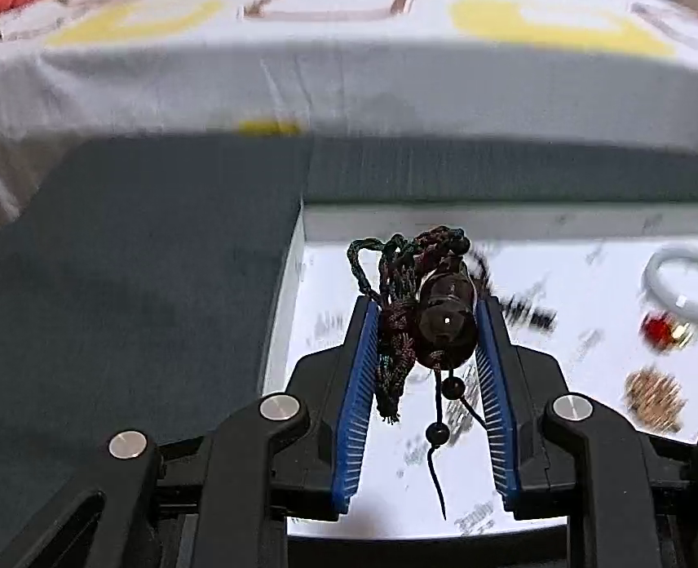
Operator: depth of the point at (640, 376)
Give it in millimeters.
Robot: 236
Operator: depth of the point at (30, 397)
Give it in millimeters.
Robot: 245
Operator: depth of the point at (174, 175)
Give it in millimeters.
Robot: 427
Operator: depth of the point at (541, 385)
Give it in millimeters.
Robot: 86
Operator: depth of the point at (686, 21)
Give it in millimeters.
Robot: 580
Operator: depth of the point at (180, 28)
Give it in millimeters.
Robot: 535
